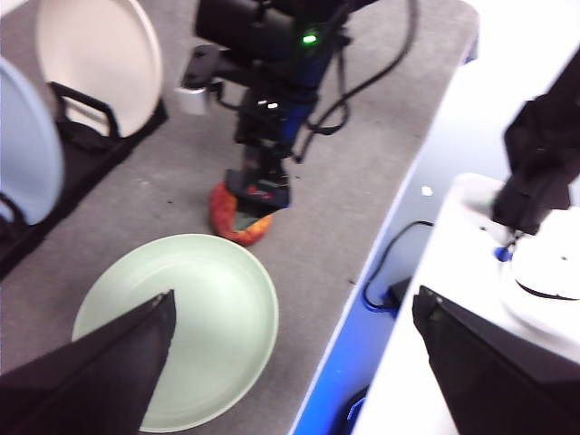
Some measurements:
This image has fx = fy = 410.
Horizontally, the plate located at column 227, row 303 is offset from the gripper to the left.
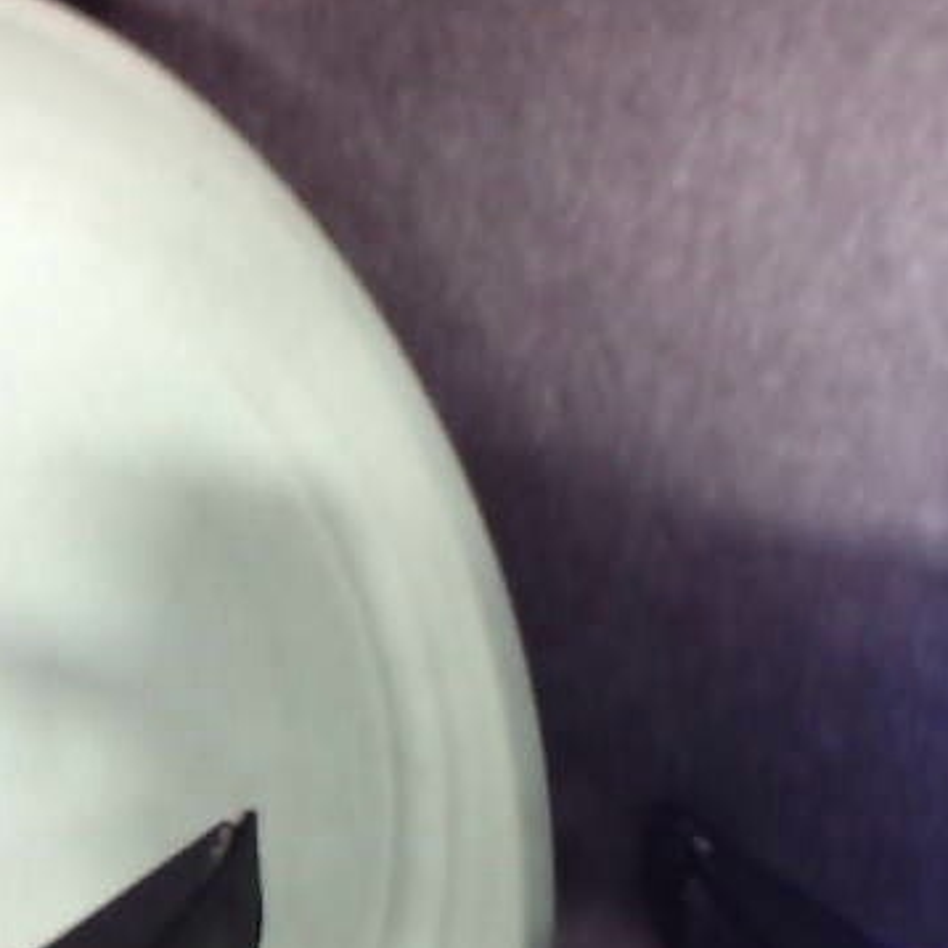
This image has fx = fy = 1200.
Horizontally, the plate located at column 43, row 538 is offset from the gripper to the left.
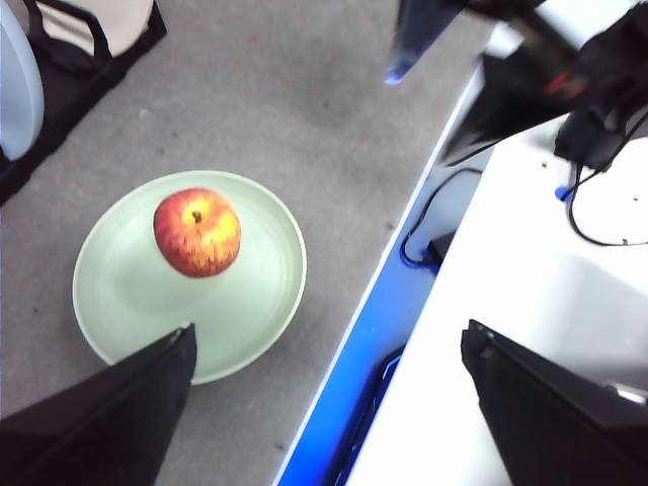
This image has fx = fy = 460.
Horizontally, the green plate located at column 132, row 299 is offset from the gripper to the left.
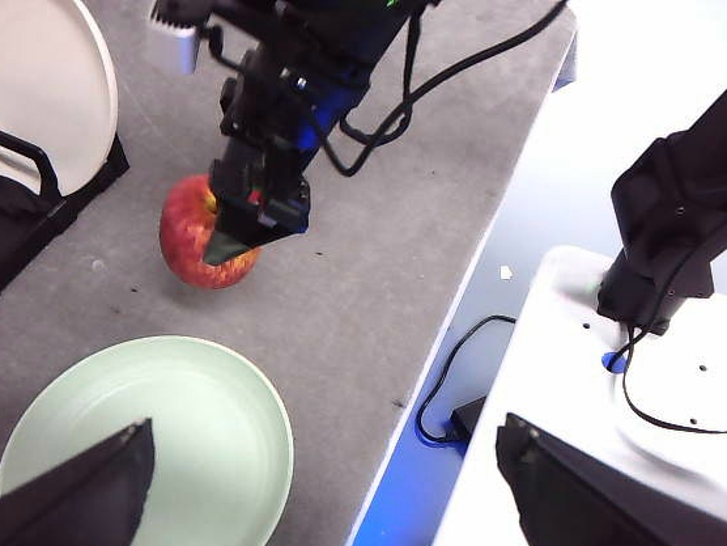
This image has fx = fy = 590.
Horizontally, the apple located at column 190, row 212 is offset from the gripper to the left.
